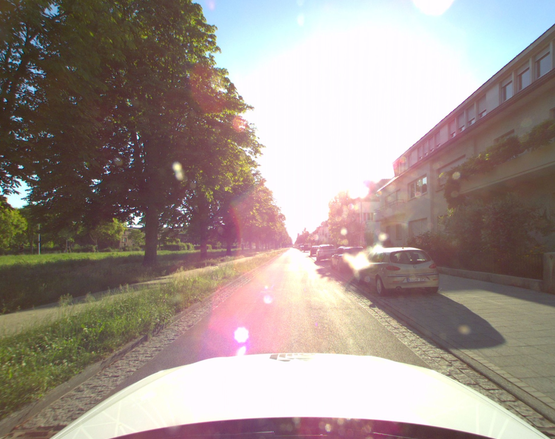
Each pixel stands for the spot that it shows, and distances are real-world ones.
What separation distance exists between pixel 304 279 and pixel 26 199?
14508 millimetres

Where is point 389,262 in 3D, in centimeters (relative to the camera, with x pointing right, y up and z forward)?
(326, -124, 792)

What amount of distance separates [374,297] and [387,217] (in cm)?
2054

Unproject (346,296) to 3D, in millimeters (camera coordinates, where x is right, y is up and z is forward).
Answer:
(2051, -2234, 7962)

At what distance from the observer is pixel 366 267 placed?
966 centimetres

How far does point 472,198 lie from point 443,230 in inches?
156

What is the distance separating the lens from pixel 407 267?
23.7ft

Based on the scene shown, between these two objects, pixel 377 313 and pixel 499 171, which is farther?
pixel 499 171

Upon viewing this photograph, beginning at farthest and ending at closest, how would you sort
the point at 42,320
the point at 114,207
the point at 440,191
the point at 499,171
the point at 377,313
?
the point at 440,191 → the point at 114,207 → the point at 499,171 → the point at 377,313 → the point at 42,320

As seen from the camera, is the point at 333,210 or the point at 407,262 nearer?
the point at 407,262

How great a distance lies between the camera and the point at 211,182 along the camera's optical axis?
1331 centimetres

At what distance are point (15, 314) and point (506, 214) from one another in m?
14.0

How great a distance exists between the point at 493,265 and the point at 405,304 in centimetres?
535

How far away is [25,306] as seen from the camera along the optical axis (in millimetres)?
6635

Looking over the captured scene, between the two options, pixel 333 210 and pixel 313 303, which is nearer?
pixel 313 303

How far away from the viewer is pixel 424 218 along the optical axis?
20.3 meters

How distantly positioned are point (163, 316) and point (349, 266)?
36.0 feet

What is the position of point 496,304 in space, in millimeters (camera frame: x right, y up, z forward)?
(4945, -1889, 5964)

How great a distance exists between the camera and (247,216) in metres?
33.8

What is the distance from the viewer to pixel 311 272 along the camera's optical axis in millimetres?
15149

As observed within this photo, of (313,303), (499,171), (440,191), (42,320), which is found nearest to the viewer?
(42,320)

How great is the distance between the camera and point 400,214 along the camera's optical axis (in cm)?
2443

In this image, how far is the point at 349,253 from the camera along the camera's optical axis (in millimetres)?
14756
